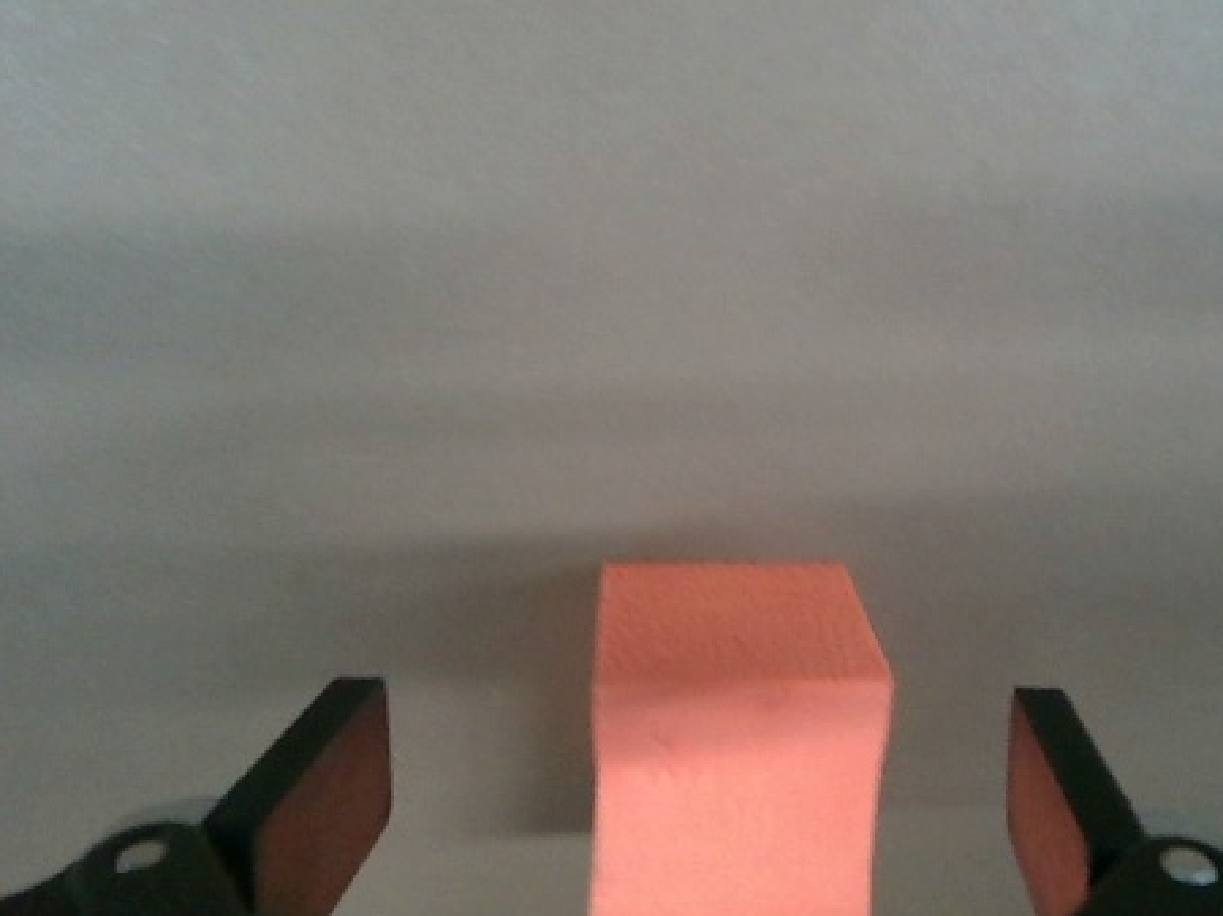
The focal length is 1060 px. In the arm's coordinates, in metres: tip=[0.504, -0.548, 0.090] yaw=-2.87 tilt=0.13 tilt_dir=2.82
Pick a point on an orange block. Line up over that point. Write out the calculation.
Orange block: pixel (735, 759)
Spot straight below the gripper: (681, 545)
Offset right in the image: about 0.008 m
Offset up in the image: about -0.024 m
Image right, in the arm's axes = (cos(yaw), sin(yaw)) = (cos(-2.87), sin(-2.87)) = (-0.963, -0.268)
Image up, in the arm's axes = (-sin(yaw), cos(yaw)) = (0.268, -0.963)
Move = offset right * image right + offset up * image up = 0.008 * (-0.963, -0.268) + (-0.024) * (0.268, -0.963) = (-0.014, 0.021) m
Target = tip + move = (0.504, -0.548) + (-0.014, 0.021) = (0.490, -0.527) m
Distance to move = sqrt((-0.014)^2 + 0.021^2) = 0.025 m
Lined up to begin with (within 0.02 m)? 0.025 >= 0.02, so no
